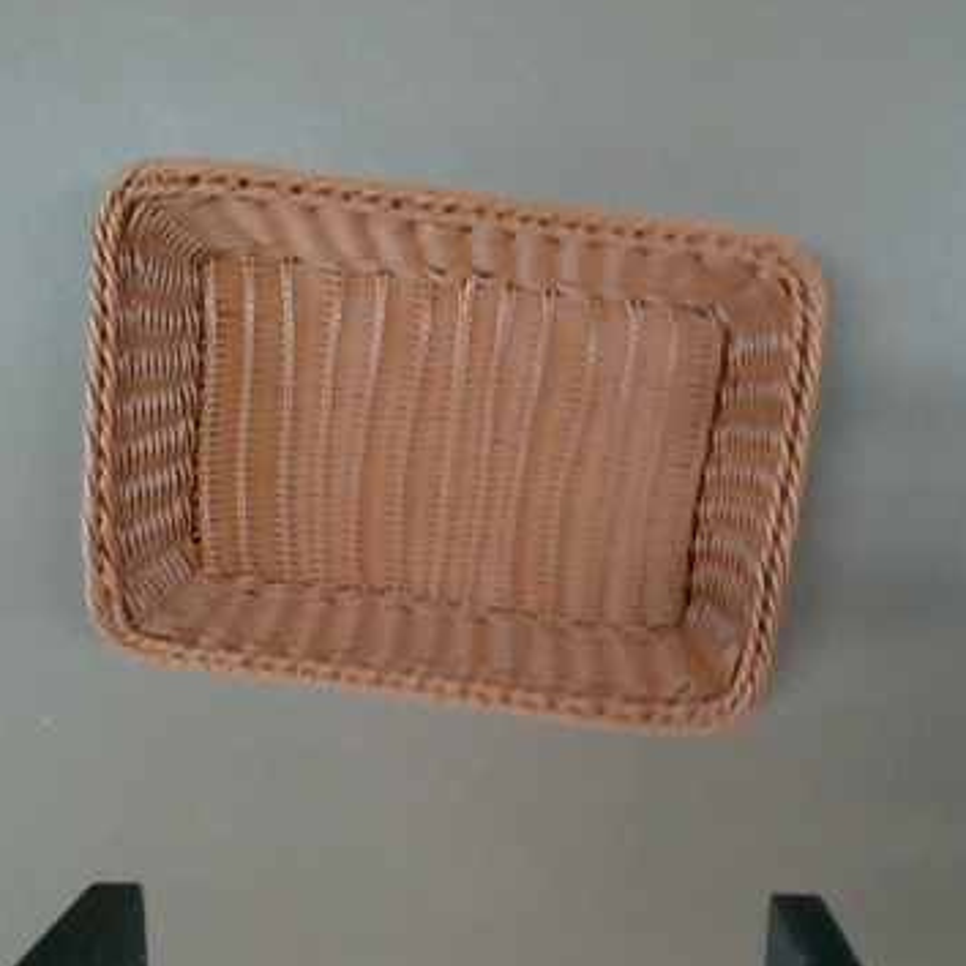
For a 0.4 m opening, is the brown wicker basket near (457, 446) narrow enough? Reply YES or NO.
YES
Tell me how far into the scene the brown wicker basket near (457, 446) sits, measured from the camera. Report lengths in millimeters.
around 566 mm
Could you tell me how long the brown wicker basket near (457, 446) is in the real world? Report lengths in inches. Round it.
around 14 in
